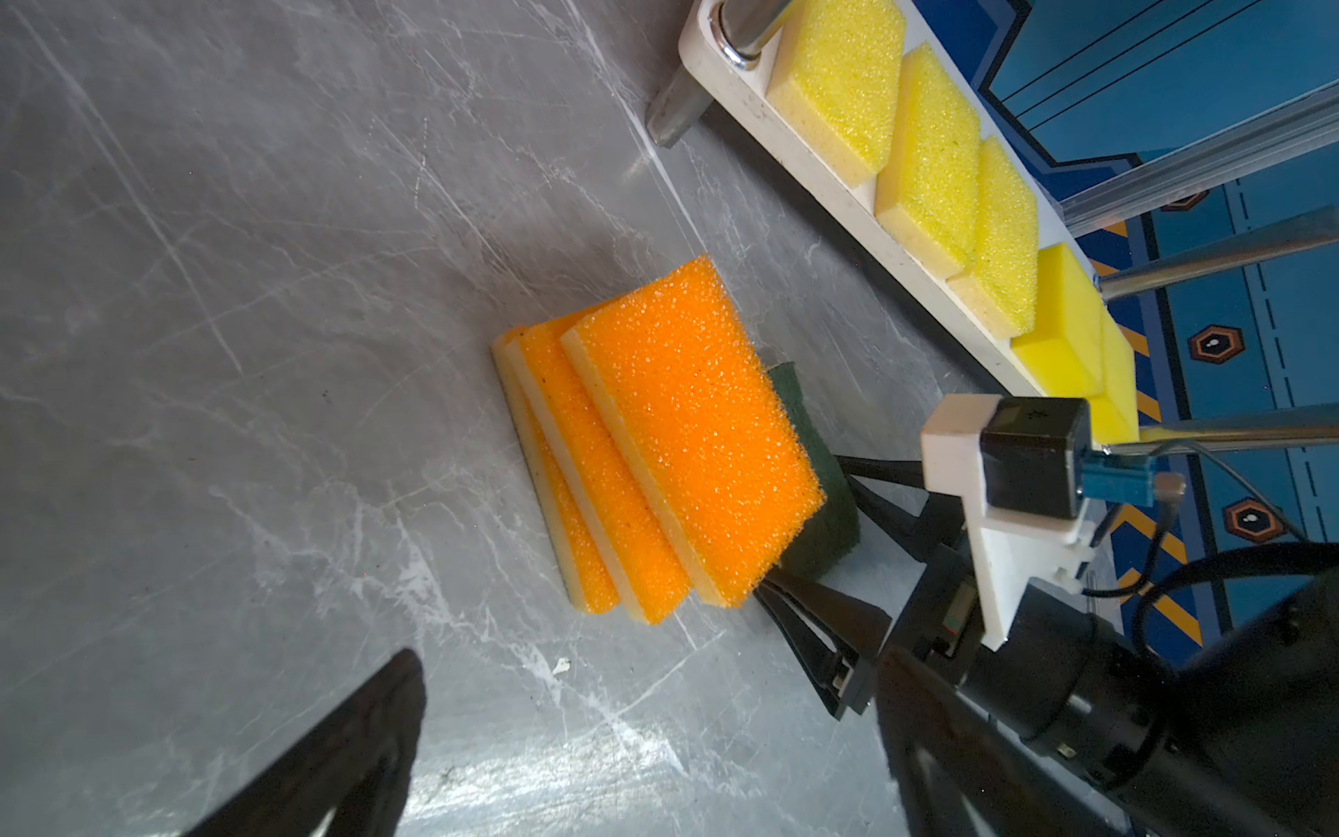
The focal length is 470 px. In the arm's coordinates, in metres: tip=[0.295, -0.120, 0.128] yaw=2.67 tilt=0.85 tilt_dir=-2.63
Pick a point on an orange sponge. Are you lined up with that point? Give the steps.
Orange sponge: at (593, 594)
Spot straight below the gripper: (492, 600)
Gap right in the image ≈ 0.035 m
Gap up in the image ≈ 0.002 m
Image right, in the arm's axes = (cos(yaw), sin(yaw)) = (cos(2.67), sin(2.67)) = (-0.891, 0.454)
Image up, in the arm's axes = (-sin(yaw), cos(yaw)) = (-0.454, -0.891)
Move = gap right * image right + gap up * image up = 0.035 * (-0.891, 0.454) + 0.002 * (-0.454, -0.891) = (-0.032, 0.014) m
New position = tip + move = (0.295, -0.120) + (-0.032, 0.014) = (0.263, -0.106) m
Distance to move = sqrt((-0.032)^2 + 0.014^2) = 0.035 m
Lined up (within 0.02 m)? 0.035 >= 0.02, so no
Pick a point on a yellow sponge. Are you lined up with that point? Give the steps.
Yellow sponge: at (839, 56)
Spot straight below the gripper: (492, 600)
Gap right in the image ≈ 0.126 m
Gap up in the image ≈ 0.237 m
Image right, in the arm's axes = (cos(yaw), sin(yaw)) = (cos(2.67), sin(2.67)) = (-0.891, 0.454)
Image up, in the arm's axes = (-sin(yaw), cos(yaw)) = (-0.454, -0.891)
Move = gap right * image right + gap up * image up = 0.126 * (-0.891, 0.454) + 0.237 * (-0.454, -0.891) = (-0.220, -0.154) m
New position = tip + move = (0.295, -0.120) + (-0.220, -0.154) = (0.075, -0.274) m
Distance to move = sqrt((-0.220)^2 + (-0.154)^2) = 0.269 m
Lined up (within 0.02 m)? 0.269 >= 0.02, so no
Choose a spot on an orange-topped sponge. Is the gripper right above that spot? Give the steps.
Orange-topped sponge: at (662, 356)
Spot straight below the gripper: (492, 600)
Gap right in the image ≈ 0.039 m
Gap up in the image ≈ 0.086 m
Image right, in the arm's axes = (cos(yaw), sin(yaw)) = (cos(2.67), sin(2.67)) = (-0.891, 0.454)
Image up, in the arm's axes = (-sin(yaw), cos(yaw)) = (-0.454, -0.891)
Move = gap right * image right + gap up * image up = 0.039 * (-0.891, 0.454) + 0.086 * (-0.454, -0.891) = (-0.074, -0.059) m
New position = tip + move = (0.295, -0.120) + (-0.074, -0.059) = (0.221, -0.179) m
Distance to move = sqrt((-0.074)^2 + (-0.059)^2) = 0.095 m
Lined up (within 0.02 m)? 0.095 >= 0.02, so no
